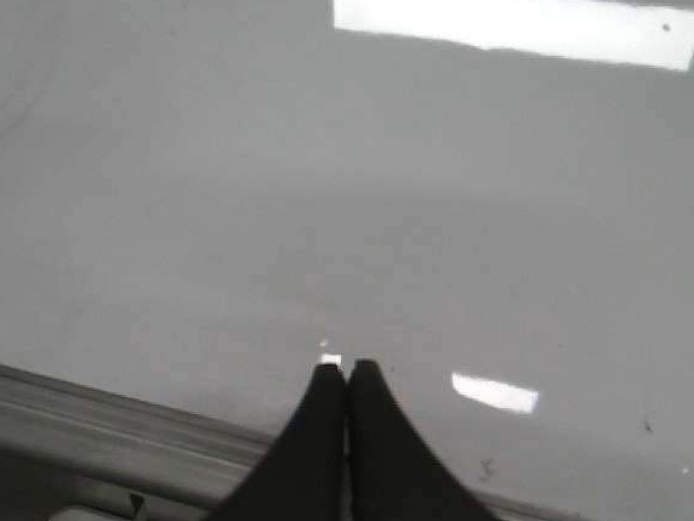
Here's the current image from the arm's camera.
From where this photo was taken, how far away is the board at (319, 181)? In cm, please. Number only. 16.7
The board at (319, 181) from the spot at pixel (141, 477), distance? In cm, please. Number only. 9.1
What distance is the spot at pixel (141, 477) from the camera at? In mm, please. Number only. 156
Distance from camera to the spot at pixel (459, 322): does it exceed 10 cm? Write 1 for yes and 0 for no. 1
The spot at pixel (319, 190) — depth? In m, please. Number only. 0.167
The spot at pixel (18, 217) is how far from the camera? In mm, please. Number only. 169
